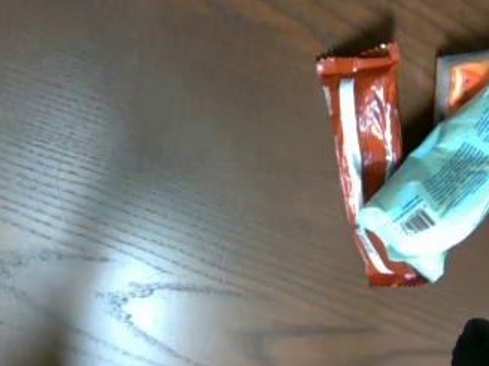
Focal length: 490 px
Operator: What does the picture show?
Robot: A few wrapped packages, one red, one pale teal and one partly out of view, lie on a dark wood-grain surface.
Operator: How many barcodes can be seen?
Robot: One
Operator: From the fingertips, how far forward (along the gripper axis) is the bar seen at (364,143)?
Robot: 8.8 inches
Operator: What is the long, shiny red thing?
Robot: A wrapped bar or stick-shaped packet
